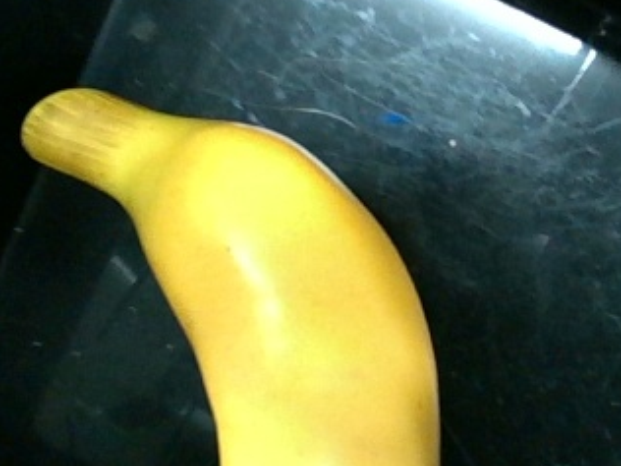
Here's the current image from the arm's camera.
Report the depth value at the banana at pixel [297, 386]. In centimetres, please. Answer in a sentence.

Looking through the camera, the banana at pixel [297, 386] is about 11.3 cm away.

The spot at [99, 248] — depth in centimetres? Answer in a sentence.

The spot at [99, 248] appears at a camera distance of 19.6 cm.

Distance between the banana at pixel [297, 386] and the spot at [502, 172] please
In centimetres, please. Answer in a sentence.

The spot at [502, 172] lies at a distance from the banana at pixel [297, 386] of about 8.8 cm.

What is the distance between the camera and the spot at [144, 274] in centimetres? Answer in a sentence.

The estimated depth of the spot at [144, 274] from the camera is 19.5 cm.

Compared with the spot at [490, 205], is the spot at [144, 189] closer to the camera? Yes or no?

yes

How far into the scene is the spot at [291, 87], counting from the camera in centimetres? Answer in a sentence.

The z-distance from the camera to the spot at [291, 87] is 18.1 cm.

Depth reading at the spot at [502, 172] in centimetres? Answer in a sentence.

The picture puts the spot at [502, 172] at a depth of 17.8 cm.

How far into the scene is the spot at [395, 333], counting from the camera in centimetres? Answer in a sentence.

From where the picture was taken, the spot at [395, 333] is about 11.9 cm away.

